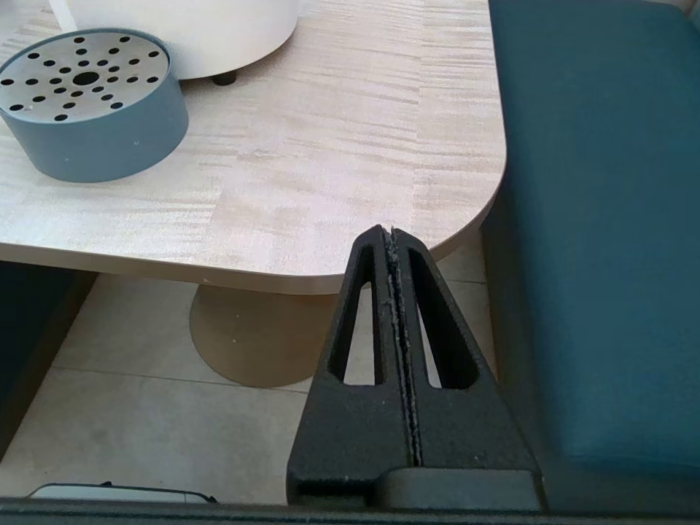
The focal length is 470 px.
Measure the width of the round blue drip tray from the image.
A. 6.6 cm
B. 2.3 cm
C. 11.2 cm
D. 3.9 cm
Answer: C. 11.2 cm
